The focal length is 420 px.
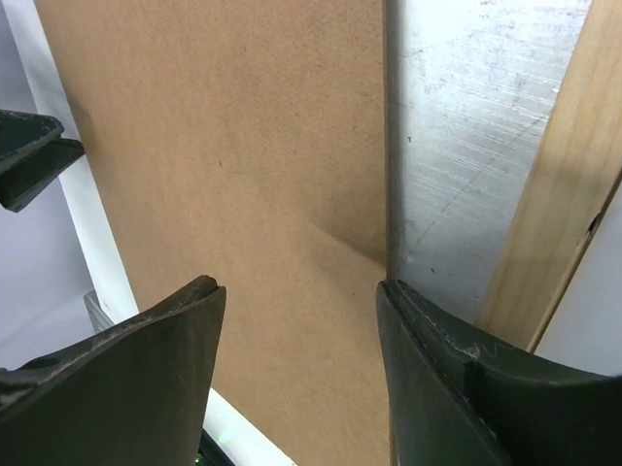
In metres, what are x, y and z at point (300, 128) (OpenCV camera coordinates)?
(-0.004, -0.039, 0.157)

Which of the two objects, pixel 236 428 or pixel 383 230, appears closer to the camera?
pixel 383 230

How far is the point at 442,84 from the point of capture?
11.4 cm

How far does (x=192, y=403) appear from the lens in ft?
0.369

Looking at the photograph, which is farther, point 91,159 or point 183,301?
point 91,159

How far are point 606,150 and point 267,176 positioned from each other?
0.123m

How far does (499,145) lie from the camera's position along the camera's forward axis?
0.109m

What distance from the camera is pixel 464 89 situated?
0.110m

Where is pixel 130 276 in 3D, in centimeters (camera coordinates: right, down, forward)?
(-17.2, 4.1, 40.0)

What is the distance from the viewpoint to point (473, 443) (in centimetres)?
6.5

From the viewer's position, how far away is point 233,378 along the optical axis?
1.023 ft

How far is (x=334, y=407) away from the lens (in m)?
0.221

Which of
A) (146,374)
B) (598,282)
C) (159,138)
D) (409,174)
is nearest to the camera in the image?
(146,374)

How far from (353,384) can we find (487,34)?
0.157m

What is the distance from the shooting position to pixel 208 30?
0.172 metres

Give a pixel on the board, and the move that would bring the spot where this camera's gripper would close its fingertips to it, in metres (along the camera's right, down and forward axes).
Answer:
(237, 127), offset (-0.027, -0.064, 0.035)

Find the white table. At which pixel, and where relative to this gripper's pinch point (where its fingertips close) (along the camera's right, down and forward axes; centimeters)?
[470,116], offset (4.8, -4.9, -3.8)

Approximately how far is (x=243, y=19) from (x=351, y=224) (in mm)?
86

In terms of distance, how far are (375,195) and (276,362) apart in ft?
0.473
